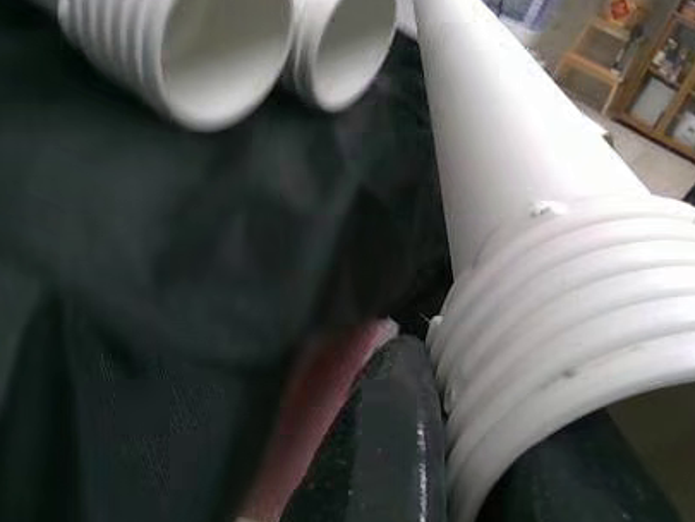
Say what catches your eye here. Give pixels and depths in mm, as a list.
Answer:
- white leg [649, 349]: 59 mm

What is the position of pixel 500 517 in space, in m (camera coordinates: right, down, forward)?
(0.014, 0.024, 0.062)

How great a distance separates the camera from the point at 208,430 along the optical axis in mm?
113

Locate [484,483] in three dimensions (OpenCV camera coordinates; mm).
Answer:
(13, 21, 63)

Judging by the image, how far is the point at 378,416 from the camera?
65mm

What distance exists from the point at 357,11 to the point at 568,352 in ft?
0.626

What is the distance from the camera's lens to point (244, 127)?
0.186 meters

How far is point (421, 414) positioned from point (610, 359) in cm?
1.8

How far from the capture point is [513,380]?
6.5cm

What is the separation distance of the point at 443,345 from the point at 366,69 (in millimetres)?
174

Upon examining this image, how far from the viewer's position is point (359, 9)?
0.231m

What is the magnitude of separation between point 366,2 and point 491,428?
0.639 ft

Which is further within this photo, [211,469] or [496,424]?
[211,469]

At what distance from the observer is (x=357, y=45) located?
23.5 cm

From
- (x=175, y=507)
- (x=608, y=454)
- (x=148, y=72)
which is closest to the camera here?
(x=608, y=454)

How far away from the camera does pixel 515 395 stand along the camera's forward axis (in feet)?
0.210

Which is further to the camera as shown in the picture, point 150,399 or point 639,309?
point 150,399

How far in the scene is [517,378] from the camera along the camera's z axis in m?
0.065
